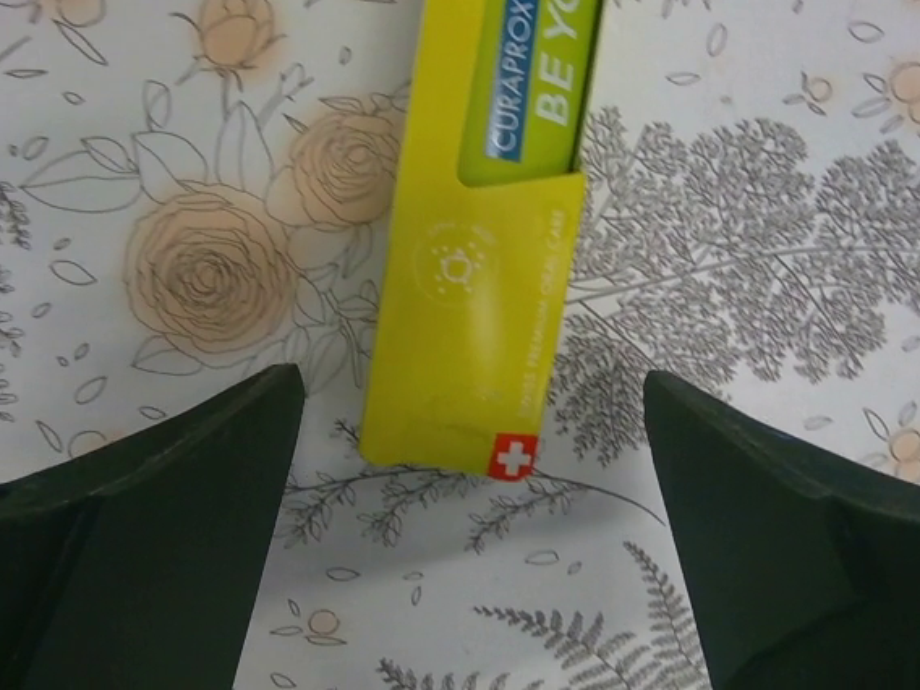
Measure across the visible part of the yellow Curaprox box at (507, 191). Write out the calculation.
Physical span ~ 3.5 cm
Edge pixels: (398, 175), (582, 202)
Apparent span = sqrt((582 - 398)**2 + (202 - 175)**2) = 186 px
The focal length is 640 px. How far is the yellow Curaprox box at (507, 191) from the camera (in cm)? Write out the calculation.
Distance = focal length * physical span / apparent span = 640 * 3.5 / 186 = 12.0 cm
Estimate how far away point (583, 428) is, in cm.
16.2
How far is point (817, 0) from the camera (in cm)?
15.3
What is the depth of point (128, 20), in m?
0.138
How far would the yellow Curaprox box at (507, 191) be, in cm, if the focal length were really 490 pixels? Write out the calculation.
Distance = focal length * physical span / apparent span = 490 * 3.5 / 186 = 9.2 cm
